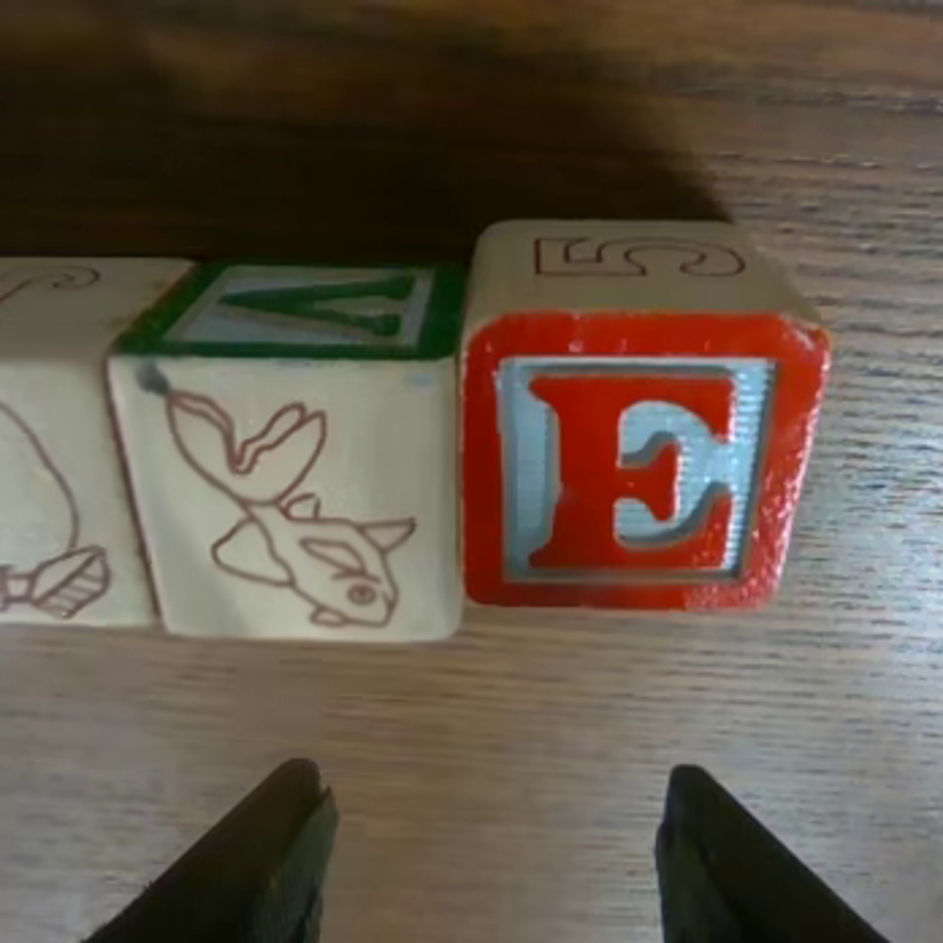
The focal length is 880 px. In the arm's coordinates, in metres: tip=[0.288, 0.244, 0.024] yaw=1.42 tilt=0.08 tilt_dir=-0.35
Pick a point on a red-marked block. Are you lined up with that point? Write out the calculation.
Red-marked block: pixel (643, 364)
Spot straight below the gripper: (492, 618)
Error right in the image ~ 0.013 m
Error up in the image ~ 0.049 m
Image right, in the arm's axes = (cos(yaw), sin(yaw)) = (cos(1.42), sin(1.42)) = (0.150, 0.989)
Image up, in the arm's axes = (-sin(yaw), cos(yaw)) = (-0.989, 0.150)
Move = error right * image right + error up * image up = 0.013 * (0.150, 0.989) + 0.049 * (-0.989, 0.150) = (-0.047, 0.020) m
Target = tip + move = (0.288, 0.244) + (-0.047, 0.020) = (0.241, 0.264) m
Length of the move = sqrt((-0.047)**2 + 0.020**2) = 0.051 m
Lined up (within 0.02 m)? 0.051 >= 0.02, so no
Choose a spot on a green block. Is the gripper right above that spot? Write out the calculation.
Green block: pixel (245, 310)
Spot straight below the gripper: (492, 618)
Error right in the image ~ -0.023 m
Error up in the image ~ 0.050 m
Image right, in the arm's axes = (cos(yaw), sin(yaw)) = (cos(1.42), sin(1.42)) = (0.150, 0.989)
Image up, in the arm's axes = (-sin(yaw), cos(yaw)) = (-0.989, 0.150)
Move = error right * image right + error up * image up = -0.023 * (0.150, 0.989) + 0.050 * (-0.989, 0.150) = (-0.053, -0.015) m
Target = tip + move = (0.288, 0.244) + (-0.053, -0.015) = (0.235, 0.229) m
Length of the move = sqrt((-0.053)**2 + (-0.015)**2) = 0.055 m
Lined up (within 0.02 m)? 0.055 >= 0.02, so no
